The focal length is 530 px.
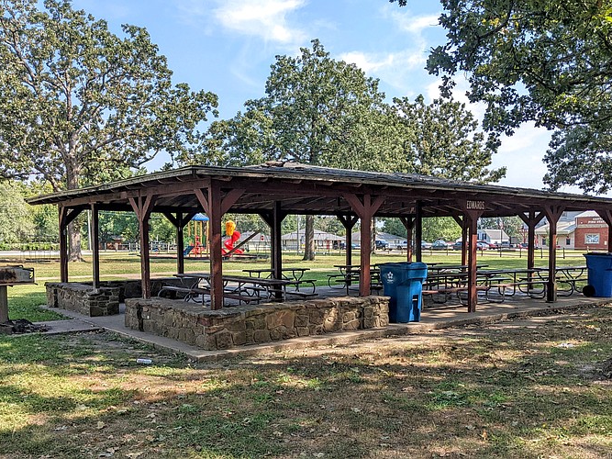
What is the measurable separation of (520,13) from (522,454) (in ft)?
32.6

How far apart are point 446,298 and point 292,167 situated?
5412mm

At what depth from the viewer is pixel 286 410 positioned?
474cm

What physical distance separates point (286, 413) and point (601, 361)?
4151mm

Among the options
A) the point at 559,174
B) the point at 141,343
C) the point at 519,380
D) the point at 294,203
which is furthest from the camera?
the point at 559,174

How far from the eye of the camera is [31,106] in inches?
1056

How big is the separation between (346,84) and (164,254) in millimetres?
18028

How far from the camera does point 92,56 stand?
1099 inches

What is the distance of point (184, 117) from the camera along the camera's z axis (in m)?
29.6

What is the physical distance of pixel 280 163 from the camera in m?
9.05

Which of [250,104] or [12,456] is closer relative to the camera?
[12,456]

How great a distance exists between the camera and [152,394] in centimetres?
532

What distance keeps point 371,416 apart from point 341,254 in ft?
128

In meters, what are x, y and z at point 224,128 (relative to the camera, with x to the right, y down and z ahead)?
(-4.68, -5.82, 30.29)

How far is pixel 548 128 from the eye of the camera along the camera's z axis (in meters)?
15.0

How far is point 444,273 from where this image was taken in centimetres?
1150

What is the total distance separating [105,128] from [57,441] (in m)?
27.3

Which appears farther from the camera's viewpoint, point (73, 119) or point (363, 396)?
point (73, 119)

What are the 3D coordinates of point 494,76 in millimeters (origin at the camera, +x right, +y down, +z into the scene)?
(4558, -3701, 12622)

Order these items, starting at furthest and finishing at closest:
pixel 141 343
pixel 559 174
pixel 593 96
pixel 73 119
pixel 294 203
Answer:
pixel 73 119 > pixel 559 174 > pixel 593 96 > pixel 294 203 > pixel 141 343

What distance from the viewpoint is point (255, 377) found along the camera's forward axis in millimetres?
5903

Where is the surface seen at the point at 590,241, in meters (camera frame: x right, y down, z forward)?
(30.98, 1.35, 56.48)

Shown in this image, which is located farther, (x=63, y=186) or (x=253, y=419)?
(x=63, y=186)
